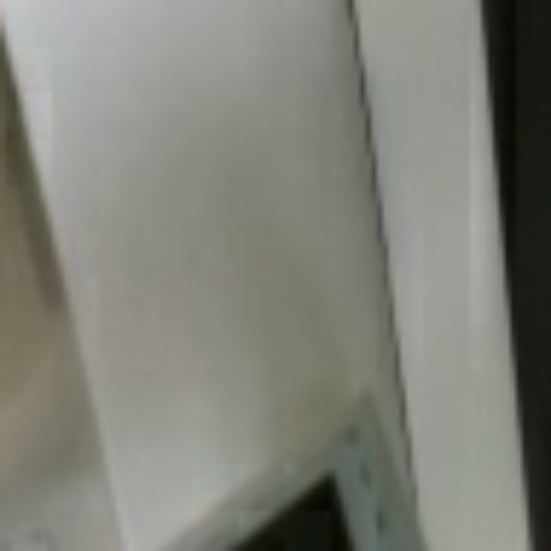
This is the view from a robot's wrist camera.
Find which of the surface at (205, 379) and the surface at (484, 385) lies farther from the camera. Use a full sentence.
Comparing the surface at (205, 379) with the surface at (484, 385), the object at greater depth is the surface at (484, 385).

How far does the surface at (124, 107) lie from the point of view of this shot (millimetres)? No need to be exact. Use a full sentence.
Measured from the camera, the surface at (124, 107) is 88 mm away.

How far from the camera would you say the surface at (461, 188) is (millimetres)? No need to be exact. Use a full sentence.
The surface at (461, 188) is at a depth of 162 mm.

